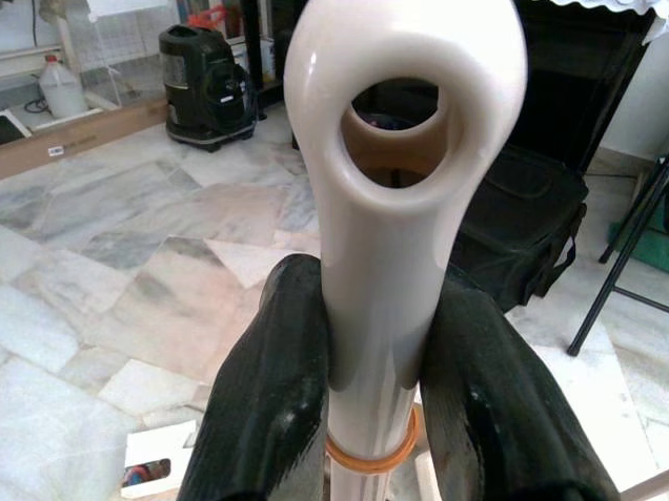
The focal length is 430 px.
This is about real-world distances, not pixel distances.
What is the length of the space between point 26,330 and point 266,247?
60.3cm

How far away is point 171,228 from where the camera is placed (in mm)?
1275

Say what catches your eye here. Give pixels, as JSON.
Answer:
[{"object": "broom handle", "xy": [403, 188]}]

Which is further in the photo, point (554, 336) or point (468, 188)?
point (554, 336)

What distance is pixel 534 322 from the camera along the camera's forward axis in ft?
3.510

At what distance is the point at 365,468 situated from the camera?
0.347ft

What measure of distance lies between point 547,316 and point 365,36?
46.19 inches

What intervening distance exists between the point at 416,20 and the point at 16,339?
3.869ft

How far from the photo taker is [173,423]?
832 millimetres

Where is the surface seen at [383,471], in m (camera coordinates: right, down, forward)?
(0.013, 0.057, 0.110)

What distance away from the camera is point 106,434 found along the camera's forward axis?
0.816m

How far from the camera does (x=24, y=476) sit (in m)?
0.761

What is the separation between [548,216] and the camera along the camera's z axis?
3.329ft

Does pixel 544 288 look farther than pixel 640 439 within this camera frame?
Yes

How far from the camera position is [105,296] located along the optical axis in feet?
3.492

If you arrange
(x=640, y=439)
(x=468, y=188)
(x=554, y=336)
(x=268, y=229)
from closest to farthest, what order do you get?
(x=468, y=188) → (x=640, y=439) → (x=554, y=336) → (x=268, y=229)

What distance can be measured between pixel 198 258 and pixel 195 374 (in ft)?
1.218

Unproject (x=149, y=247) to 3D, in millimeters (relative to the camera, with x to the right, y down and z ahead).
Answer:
(-520, -9, 1207)
